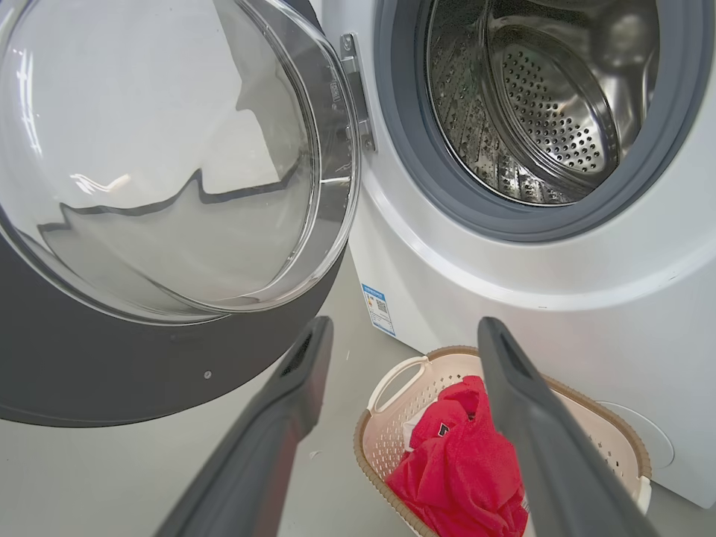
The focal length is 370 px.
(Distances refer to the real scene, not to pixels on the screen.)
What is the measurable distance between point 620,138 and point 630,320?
41.9 centimetres

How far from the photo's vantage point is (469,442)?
35.8cm

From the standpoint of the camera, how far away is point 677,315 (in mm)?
292

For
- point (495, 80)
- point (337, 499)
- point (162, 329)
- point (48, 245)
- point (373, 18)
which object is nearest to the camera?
point (48, 245)

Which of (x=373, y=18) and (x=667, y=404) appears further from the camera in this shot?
(x=373, y=18)

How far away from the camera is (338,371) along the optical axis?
716 mm

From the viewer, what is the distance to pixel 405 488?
0.38m

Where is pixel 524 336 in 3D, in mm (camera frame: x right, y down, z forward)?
(207, 85, 440)

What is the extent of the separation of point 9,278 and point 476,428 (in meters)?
0.39

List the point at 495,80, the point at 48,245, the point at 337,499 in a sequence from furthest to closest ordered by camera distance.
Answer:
1. the point at 495,80
2. the point at 337,499
3. the point at 48,245

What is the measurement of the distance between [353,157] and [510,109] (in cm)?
38.2

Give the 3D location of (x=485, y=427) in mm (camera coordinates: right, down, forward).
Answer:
(132, 166, 369)

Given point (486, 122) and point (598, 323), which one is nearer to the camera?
point (598, 323)

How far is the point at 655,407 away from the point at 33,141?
574mm

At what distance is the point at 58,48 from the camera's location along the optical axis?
247 millimetres

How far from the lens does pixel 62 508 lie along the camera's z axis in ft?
1.96

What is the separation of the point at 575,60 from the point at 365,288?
0.54 m

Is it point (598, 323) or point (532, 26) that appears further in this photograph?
point (532, 26)

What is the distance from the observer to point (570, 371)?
412 mm

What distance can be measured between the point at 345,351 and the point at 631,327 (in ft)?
1.74

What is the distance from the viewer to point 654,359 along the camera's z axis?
1.072 ft

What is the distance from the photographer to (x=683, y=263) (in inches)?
10.85

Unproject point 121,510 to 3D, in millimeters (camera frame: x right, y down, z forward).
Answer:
(-359, 368, 572)
